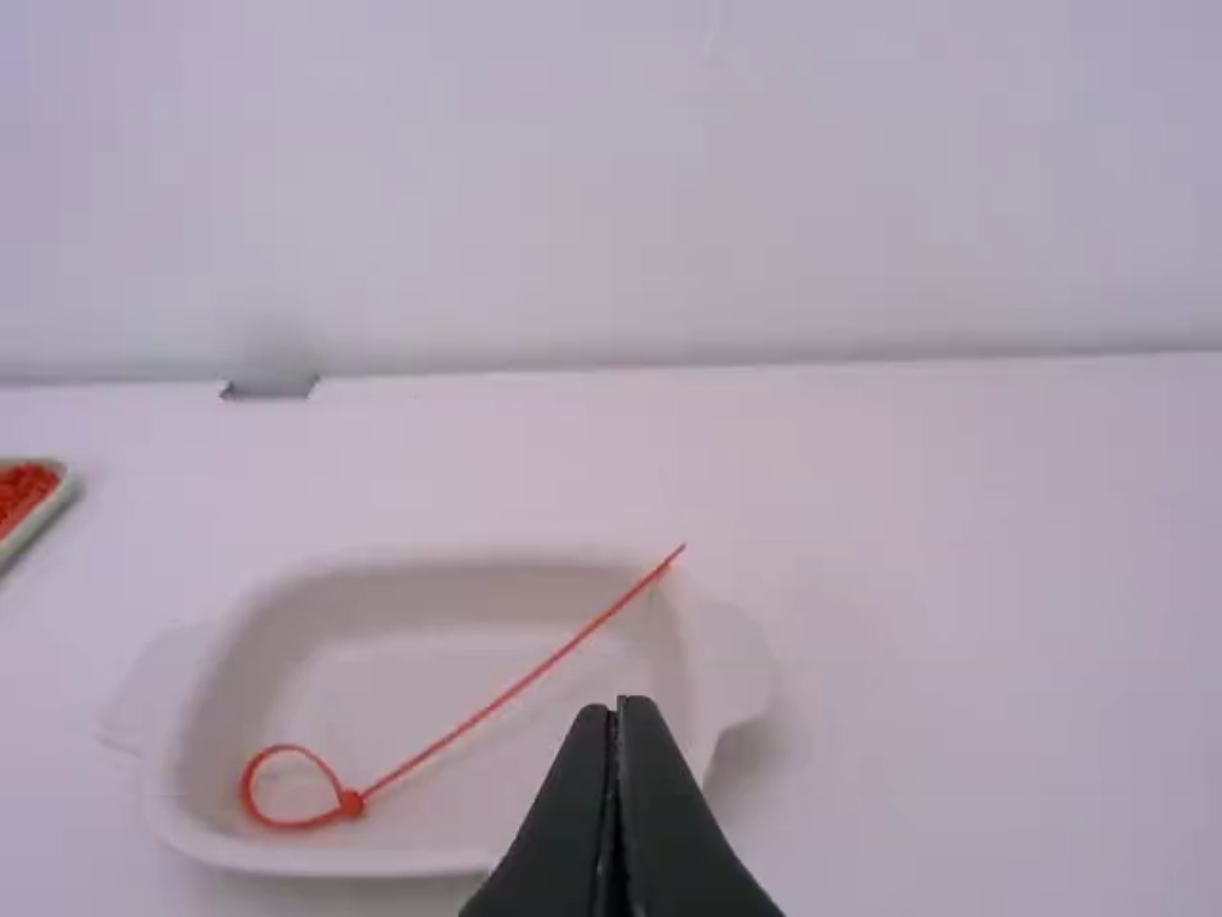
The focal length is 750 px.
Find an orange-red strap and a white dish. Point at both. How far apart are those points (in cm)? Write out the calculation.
Orange-red strap: pixel (350, 801), depth ≈ 27.0 cm
White dish: pixel (354, 663), depth ≈ 32.9 cm
Difference in the image plane ≈ 4.0 cm
Depth difference = 32.9 - 27.0 = 5.9 cm
Distance = √(difference in the image plane² + depth difference²) = √(4.0² + 5.9²) = 7.1 cm
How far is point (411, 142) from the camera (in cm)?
49.5
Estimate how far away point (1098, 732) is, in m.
0.298
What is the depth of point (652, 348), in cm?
57.9
